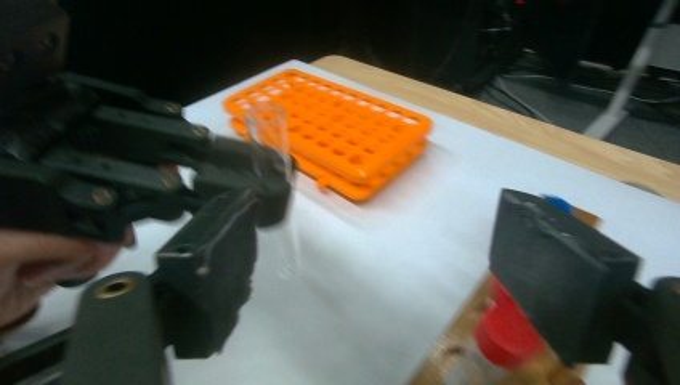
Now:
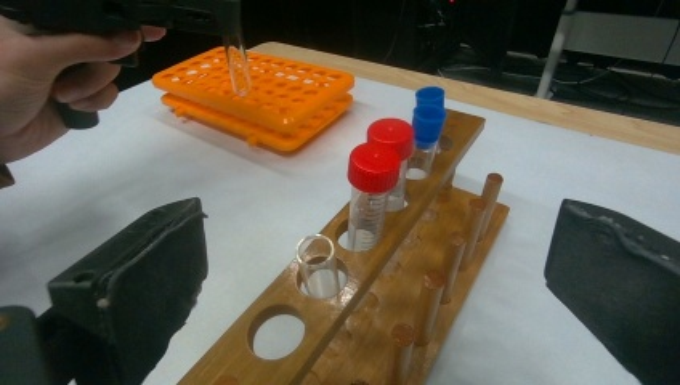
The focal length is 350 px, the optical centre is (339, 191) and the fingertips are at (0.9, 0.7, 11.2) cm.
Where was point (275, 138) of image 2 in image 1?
[346, 184]
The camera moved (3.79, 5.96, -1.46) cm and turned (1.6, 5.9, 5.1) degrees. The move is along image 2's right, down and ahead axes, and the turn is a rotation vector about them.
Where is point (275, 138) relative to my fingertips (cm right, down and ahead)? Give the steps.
Same point in image 1: (346, 184)
Lens distortion: small
Without the rotation = (346, 184) rotated by (-1.6, -5.9, -5.1) degrees = (310, 195)
Parallax in y = 195 - 138 = 57 px
Pixels from centre = 195 - 191 = 4 px
Depth = (focal length * move down - pixels from centre * move ahead) / parallax = (350 * 5.96 - 4 * (-1.46)) / 57 = (2086 - (-5.84)) / 57 = 2091.84 / 57 = 36.7 cm
Right of the camera = (x - centre x) * depth / focal length = (275 - 339) * 36.7 / 350 = -6.7 cm
Down from the camera = (y - centre y) * depth / focal length = (138 - 191) * 36.7 / 350 = -5.6 cm
Offset = (right, down, depth) - fingertips = (-6.7, -5.6, 36.7) - (0.9, 0.7, 11.2) = (-7.6, -6.3, 25.5) cm
Between the fingers? no
